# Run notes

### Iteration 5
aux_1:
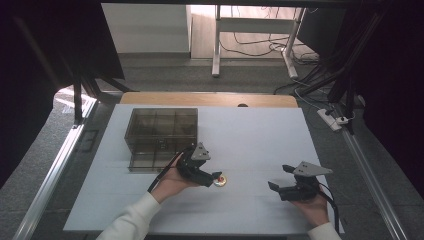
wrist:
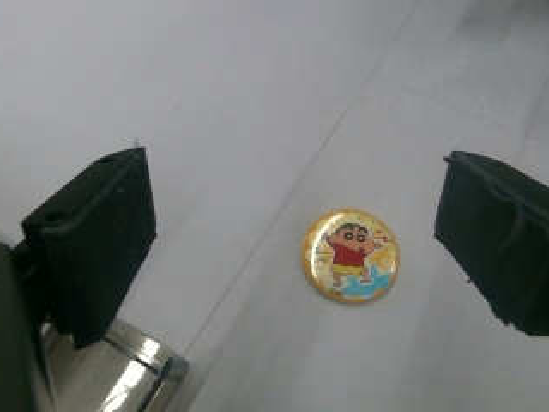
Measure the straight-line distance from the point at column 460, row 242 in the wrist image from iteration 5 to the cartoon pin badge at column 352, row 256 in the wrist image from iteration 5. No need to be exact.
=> Approximately 8 cm.

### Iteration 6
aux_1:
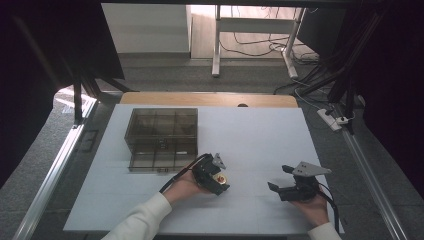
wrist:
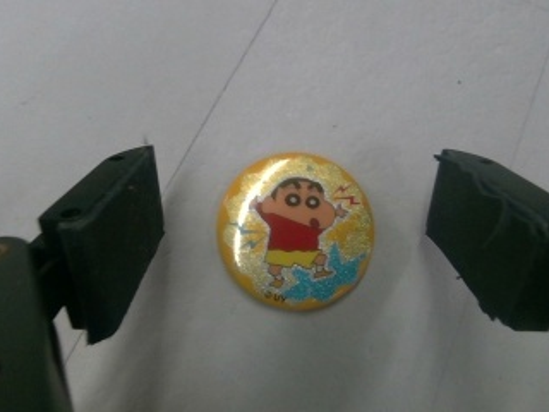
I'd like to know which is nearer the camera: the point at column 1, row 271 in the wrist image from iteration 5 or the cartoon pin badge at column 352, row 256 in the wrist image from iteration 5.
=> The point at column 1, row 271 in the wrist image from iteration 5 is closer to the camera.
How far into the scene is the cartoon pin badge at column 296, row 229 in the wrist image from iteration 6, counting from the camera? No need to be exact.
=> It's 10 cm away.
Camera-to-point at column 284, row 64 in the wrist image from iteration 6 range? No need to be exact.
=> I'd estimate 12 cm.
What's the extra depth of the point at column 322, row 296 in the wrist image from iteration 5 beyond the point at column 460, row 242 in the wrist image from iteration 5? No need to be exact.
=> Around 8 cm, I think.
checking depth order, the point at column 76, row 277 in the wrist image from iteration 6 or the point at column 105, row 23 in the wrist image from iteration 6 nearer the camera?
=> It's the point at column 76, row 277 in the wrist image from iteration 6.
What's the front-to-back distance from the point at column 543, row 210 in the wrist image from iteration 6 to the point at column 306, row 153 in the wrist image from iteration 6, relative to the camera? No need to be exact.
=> 4 cm, approximately.
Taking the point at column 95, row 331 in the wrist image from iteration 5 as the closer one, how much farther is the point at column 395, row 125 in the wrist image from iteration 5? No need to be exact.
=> Something like 14 cm.
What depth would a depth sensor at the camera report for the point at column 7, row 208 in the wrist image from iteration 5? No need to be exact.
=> The camera is 19 cm from the point at column 7, row 208 in the wrist image from iteration 5.
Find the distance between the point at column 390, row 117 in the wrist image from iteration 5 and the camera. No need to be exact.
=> 21 cm or so.
